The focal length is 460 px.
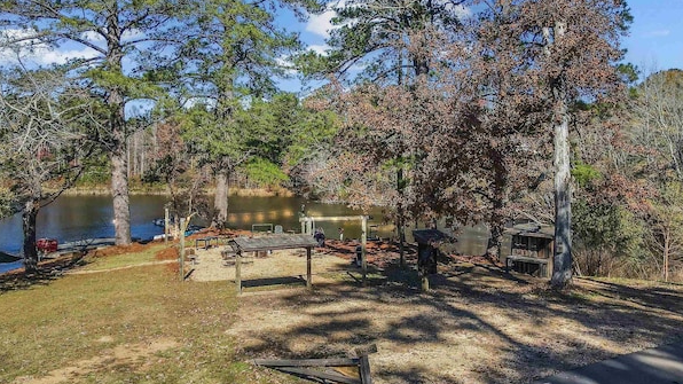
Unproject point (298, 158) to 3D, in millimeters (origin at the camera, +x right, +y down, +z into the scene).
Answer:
(-1826, -1411, 19641)

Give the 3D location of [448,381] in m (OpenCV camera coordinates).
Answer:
(1.74, 3.07, 7.48)

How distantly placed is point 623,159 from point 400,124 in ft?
65.4

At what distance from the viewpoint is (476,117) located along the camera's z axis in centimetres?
1198

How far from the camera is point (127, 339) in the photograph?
9.60 m

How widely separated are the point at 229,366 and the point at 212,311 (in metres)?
3.90

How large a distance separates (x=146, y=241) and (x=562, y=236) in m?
21.2

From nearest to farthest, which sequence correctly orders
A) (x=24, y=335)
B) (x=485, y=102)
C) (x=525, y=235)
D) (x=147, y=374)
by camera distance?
(x=147, y=374)
(x=24, y=335)
(x=485, y=102)
(x=525, y=235)

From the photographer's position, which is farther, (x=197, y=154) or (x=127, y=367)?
(x=197, y=154)

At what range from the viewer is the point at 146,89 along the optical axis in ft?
60.4

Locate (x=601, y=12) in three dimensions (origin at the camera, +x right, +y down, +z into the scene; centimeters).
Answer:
(687, -476, 1217)

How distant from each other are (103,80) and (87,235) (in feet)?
66.7

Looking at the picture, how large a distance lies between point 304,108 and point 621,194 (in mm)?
11884

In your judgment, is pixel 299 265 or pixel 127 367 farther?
pixel 299 265

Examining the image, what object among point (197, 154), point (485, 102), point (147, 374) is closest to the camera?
point (147, 374)

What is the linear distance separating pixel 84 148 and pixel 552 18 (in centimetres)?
1889

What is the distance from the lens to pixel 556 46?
12.2m

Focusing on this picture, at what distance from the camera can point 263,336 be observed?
32.1 feet

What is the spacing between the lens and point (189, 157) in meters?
27.3

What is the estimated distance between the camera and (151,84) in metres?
19.3

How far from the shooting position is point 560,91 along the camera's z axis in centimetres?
1258

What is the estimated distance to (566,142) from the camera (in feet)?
42.7

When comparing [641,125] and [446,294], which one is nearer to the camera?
[446,294]
